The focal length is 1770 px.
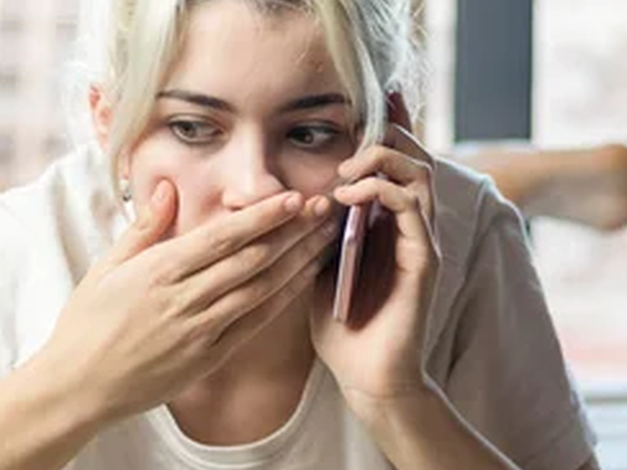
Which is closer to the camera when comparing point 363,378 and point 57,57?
point 363,378

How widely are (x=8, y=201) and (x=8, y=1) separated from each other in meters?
3.75

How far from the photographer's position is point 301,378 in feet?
4.18

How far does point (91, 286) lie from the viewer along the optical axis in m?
1.08

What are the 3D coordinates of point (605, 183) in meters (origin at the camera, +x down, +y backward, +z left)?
(-0.06, -2.02, -0.33)

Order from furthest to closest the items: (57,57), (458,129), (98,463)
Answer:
(57,57) > (458,129) > (98,463)

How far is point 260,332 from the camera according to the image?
4.13 feet

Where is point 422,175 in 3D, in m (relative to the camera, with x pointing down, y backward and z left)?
(-0.04, -1.13, -0.07)

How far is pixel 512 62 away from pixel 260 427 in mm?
1668

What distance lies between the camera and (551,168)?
204 cm

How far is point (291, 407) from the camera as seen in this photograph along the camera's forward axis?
1263 mm

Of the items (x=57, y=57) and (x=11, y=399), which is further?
(x=57, y=57)

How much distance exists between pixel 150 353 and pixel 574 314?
4476mm

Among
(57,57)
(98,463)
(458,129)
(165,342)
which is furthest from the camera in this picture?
(57,57)

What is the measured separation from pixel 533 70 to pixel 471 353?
158cm

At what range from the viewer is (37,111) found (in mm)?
5043

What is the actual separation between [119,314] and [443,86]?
4784 mm

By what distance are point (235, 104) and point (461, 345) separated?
30 cm

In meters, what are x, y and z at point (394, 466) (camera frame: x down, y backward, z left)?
(0.16, -1.24, -0.06)

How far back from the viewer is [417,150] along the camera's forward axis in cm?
117

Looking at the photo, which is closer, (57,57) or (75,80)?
(75,80)

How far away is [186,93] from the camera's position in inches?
44.4

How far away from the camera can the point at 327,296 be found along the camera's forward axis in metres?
1.16
